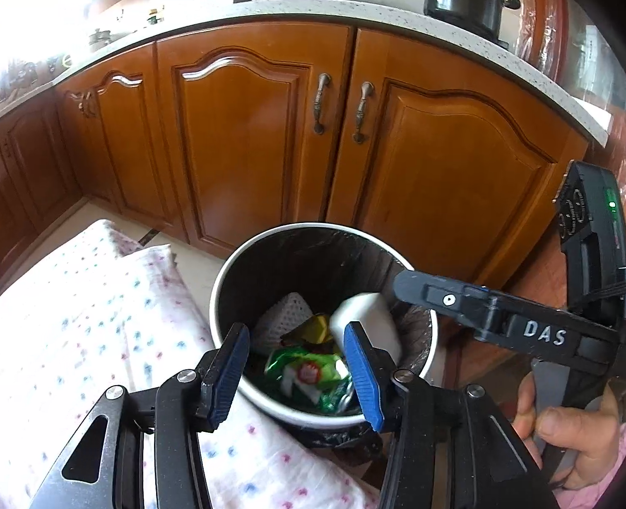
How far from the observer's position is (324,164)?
0.45 metres

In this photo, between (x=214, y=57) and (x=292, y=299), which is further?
(x=214, y=57)

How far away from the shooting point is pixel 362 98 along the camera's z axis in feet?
1.11

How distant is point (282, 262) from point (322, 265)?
0.155ft

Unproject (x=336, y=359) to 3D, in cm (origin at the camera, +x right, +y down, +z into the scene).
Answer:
(2.3, 9.7, 22.3)

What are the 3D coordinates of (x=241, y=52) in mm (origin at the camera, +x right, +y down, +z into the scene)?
(-120, -367, 341)

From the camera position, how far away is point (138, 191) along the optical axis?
73.2 cm

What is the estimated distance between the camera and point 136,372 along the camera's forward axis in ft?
0.52

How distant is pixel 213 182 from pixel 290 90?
12.38 inches

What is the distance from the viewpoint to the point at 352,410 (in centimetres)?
19.4

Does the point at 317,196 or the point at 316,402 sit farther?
the point at 317,196

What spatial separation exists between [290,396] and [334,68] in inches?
17.52

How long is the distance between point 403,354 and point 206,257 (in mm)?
761

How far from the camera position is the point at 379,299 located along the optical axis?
0.24 metres

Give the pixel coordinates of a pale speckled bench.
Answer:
[289, 11]

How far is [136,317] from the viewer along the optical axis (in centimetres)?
19.0

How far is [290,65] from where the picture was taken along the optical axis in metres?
0.34

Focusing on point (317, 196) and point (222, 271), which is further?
point (317, 196)
